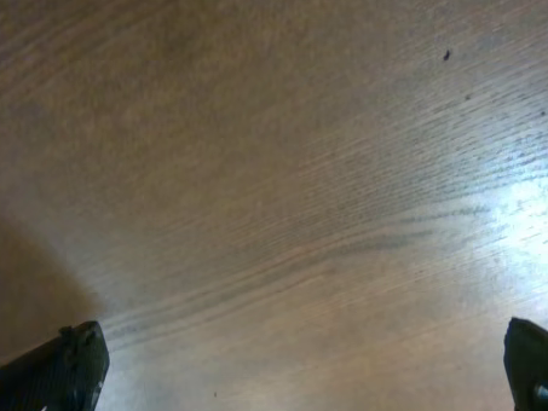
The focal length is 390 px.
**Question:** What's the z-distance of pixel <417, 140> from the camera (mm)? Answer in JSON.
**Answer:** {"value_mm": 201}

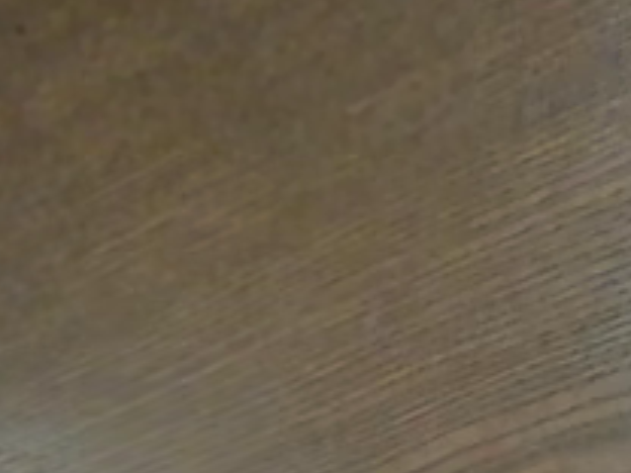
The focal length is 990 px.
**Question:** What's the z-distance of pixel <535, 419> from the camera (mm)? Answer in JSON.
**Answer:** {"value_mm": 227}

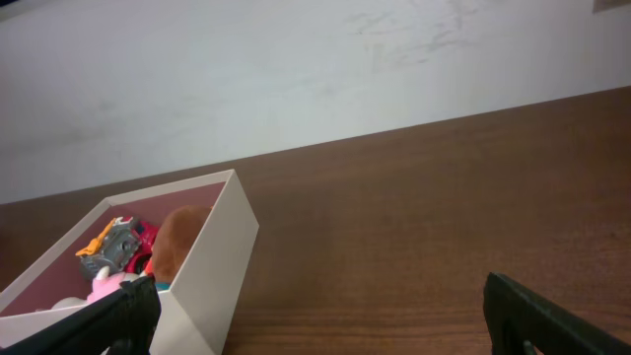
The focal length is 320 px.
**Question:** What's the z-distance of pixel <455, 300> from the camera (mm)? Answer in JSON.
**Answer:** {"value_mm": 274}

